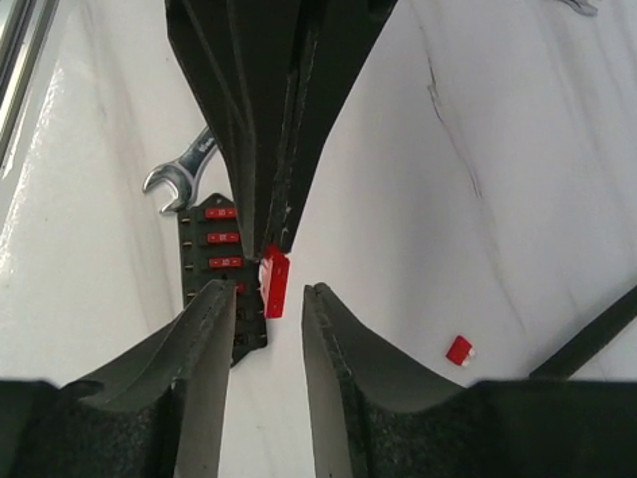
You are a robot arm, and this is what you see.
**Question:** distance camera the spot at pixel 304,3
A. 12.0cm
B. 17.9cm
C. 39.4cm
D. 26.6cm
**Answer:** A

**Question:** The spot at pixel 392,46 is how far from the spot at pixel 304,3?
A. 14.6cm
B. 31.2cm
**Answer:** B

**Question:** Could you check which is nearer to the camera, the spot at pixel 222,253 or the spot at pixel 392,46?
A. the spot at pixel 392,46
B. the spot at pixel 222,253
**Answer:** B

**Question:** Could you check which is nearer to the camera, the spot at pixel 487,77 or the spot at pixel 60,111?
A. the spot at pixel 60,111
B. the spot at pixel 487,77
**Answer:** A

